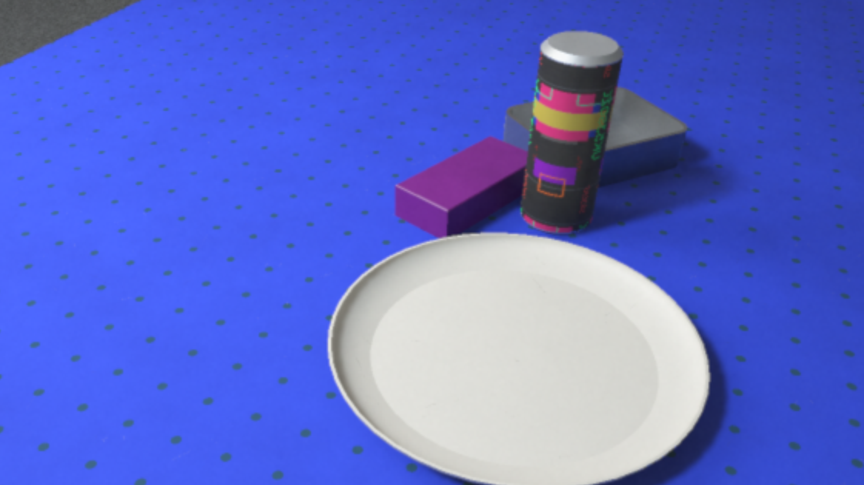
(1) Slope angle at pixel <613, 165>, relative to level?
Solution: 90 degrees.
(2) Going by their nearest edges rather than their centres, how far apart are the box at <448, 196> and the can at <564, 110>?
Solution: 1.1 centimeters.
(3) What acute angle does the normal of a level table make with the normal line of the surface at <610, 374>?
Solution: 0 degrees.
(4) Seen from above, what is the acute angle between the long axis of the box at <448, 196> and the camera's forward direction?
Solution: 40 degrees.
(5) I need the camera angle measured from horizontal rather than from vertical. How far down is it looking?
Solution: 34 degrees.
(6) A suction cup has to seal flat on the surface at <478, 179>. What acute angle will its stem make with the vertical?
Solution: 0 degrees.
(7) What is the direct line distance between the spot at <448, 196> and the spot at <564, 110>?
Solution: 10.1 centimeters.
